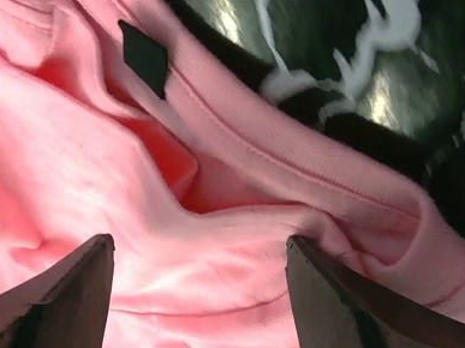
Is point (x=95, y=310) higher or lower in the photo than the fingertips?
lower
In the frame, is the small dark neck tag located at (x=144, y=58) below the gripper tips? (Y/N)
N
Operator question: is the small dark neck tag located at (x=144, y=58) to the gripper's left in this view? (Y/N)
Y
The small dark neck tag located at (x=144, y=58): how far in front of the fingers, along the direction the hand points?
around 0.024 meters
